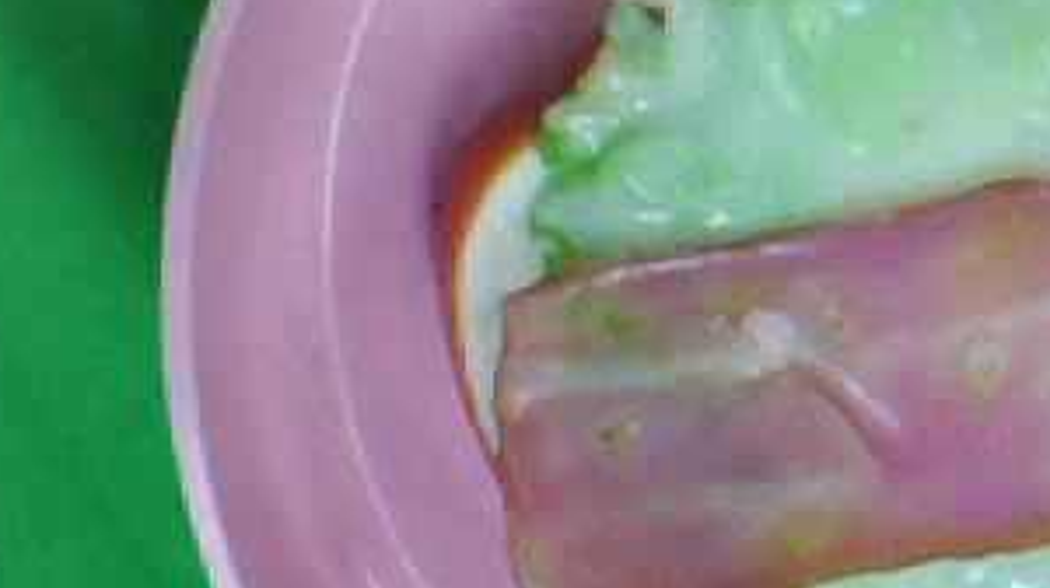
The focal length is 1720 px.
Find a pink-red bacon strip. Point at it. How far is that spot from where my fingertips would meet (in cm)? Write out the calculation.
Where the fingertips would meet: at (667, 580), depth ≈ 12.1 cm
Pink-red bacon strip: at (1030, 362), depth ≈ 20.6 cm
Forward = object depth - fingertip depth = 20.6 - 12.1 = 8.5 cm
Right of the fingertips ≈ 4.3 cm
Down from the fingertips ≈ -0.4 cm
Distance = sqrt(forward^2 + right^2 + down^2) = sqrt(8.5^2 + 4.3^2 + (-0.4)^2) = 9.5 cm
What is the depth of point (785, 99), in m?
0.206
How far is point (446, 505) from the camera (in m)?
0.228
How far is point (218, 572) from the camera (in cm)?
20.1
